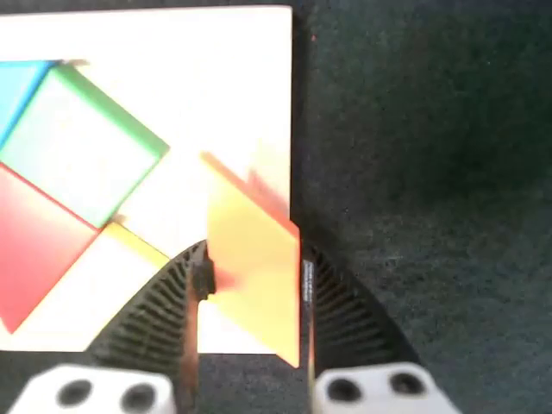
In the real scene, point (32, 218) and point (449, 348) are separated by sixteen centimetres, point to point.
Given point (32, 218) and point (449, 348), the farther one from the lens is point (449, 348).
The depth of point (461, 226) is thirteen centimetres.
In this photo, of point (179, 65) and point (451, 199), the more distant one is point (451, 199).
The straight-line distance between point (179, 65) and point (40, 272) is nine centimetres.
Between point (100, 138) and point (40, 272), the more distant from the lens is point (40, 272).
